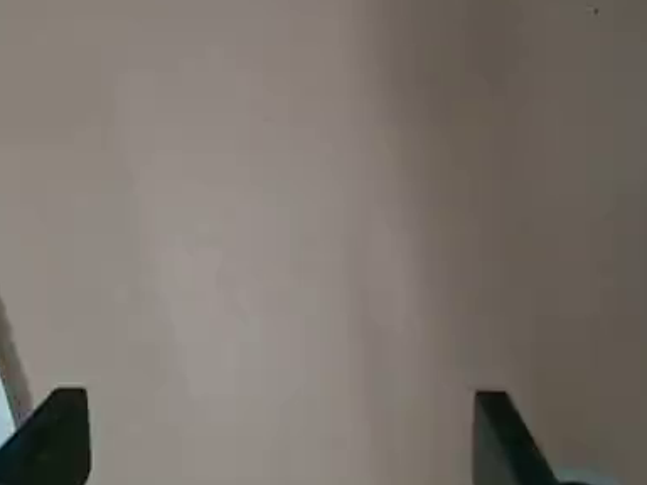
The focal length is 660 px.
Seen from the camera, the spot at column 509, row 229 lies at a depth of 59 centimetres.
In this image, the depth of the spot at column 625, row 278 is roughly 60 centimetres.
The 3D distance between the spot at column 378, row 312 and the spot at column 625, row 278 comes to 23 centimetres.
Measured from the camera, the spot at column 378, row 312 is 61 centimetres away.
